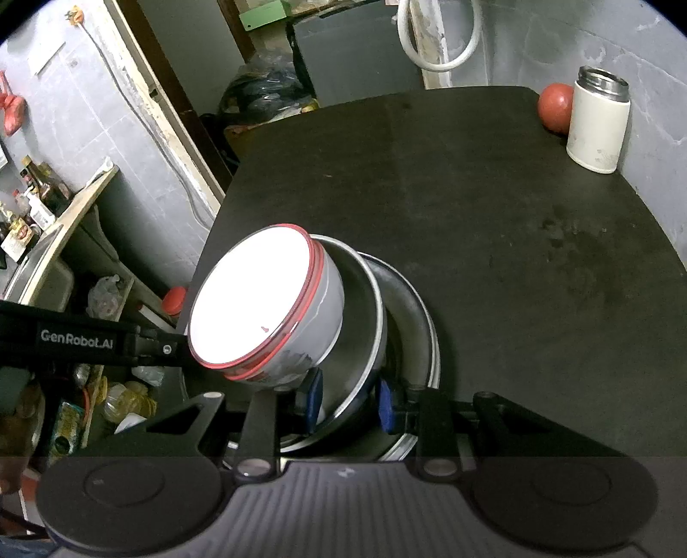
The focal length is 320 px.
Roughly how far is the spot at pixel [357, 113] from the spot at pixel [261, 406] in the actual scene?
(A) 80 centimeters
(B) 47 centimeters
(B)

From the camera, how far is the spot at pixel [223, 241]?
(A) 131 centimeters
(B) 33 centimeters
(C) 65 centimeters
(B)

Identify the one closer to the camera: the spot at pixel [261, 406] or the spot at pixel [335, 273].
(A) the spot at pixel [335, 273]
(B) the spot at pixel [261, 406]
(B)

